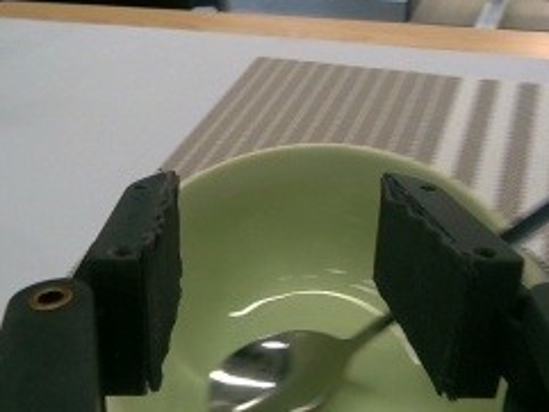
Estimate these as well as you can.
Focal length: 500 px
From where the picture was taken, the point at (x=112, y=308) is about 7.1 cm away.
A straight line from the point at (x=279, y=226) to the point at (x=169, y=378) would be 6.8 cm long.
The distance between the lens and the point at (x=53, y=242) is 26.7 cm.
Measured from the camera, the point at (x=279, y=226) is 19.4 cm away.
